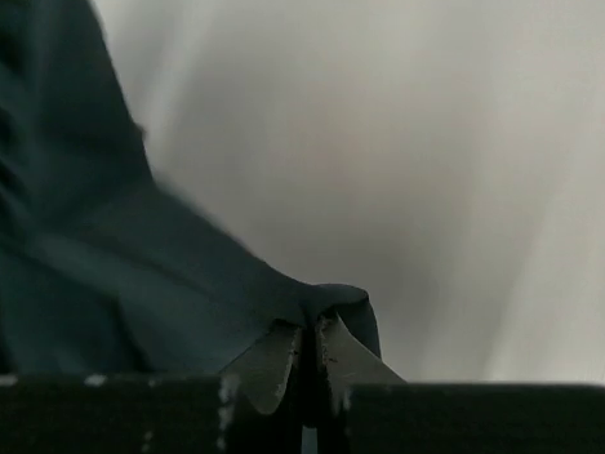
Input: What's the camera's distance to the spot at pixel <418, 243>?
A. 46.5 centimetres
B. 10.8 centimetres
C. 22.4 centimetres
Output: A
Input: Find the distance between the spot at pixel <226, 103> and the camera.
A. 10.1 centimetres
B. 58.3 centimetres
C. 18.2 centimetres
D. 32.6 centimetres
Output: B
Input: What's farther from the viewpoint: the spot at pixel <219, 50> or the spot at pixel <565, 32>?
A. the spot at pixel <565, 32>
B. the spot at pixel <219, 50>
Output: B
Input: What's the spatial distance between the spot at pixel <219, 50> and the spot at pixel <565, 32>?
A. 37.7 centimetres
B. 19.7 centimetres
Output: A
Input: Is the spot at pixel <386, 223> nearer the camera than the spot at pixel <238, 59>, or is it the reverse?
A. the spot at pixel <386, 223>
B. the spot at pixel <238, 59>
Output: A
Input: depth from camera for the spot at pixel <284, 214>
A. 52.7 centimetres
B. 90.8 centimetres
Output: A
